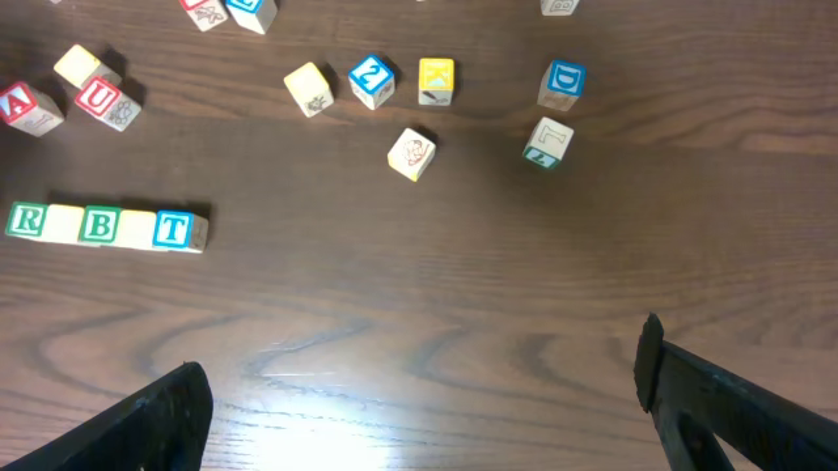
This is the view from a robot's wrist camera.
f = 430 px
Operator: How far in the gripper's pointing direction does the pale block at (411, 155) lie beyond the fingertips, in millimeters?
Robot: about 284 millimeters
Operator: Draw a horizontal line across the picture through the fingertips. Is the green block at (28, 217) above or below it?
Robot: above
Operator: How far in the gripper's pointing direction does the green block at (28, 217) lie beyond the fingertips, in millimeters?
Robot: about 247 millimeters
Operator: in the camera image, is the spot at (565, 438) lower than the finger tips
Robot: yes
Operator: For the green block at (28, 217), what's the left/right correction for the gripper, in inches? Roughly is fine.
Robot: 13 inches left
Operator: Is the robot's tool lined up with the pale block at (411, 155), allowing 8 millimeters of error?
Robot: no
